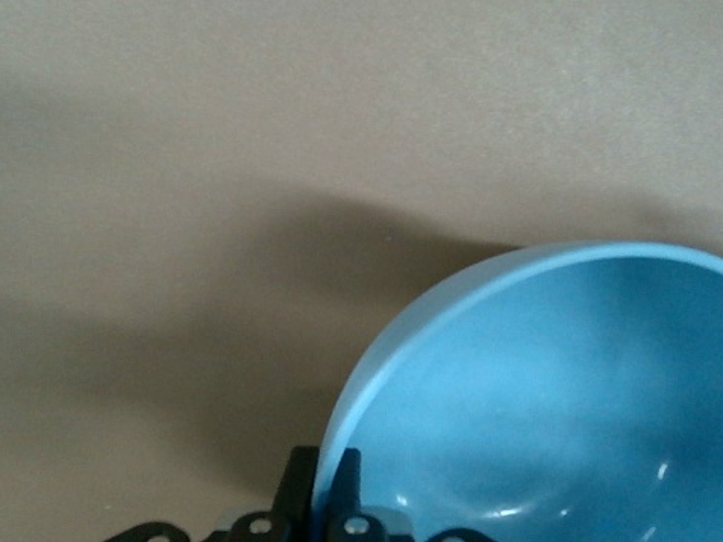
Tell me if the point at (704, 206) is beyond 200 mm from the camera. Yes
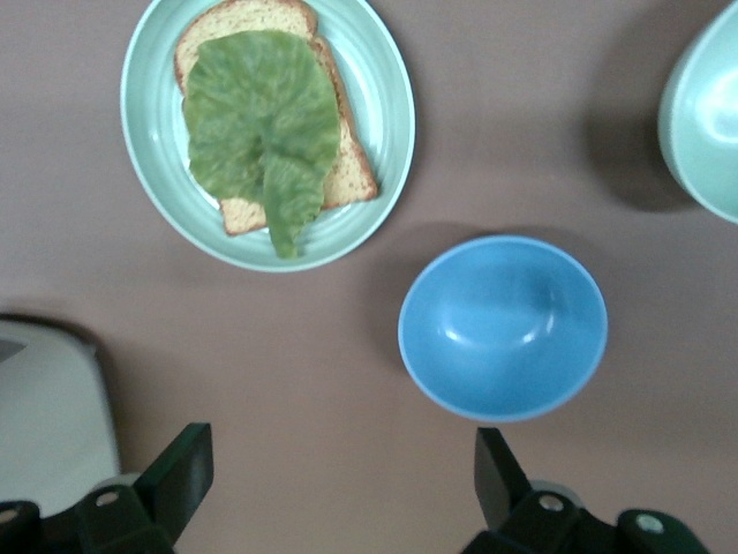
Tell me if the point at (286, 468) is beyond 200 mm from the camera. Yes
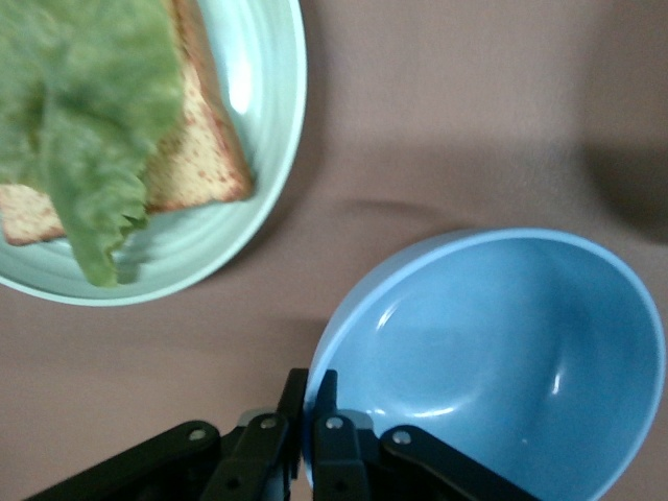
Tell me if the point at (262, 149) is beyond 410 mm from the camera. No
